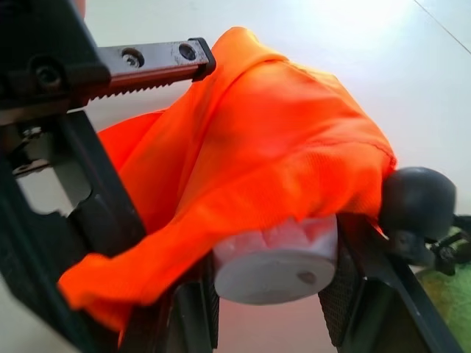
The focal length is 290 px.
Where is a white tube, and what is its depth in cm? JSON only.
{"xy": [277, 261], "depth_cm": 6.3}
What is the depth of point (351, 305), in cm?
6.4
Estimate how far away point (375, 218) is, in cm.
6.9
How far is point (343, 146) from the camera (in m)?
0.063
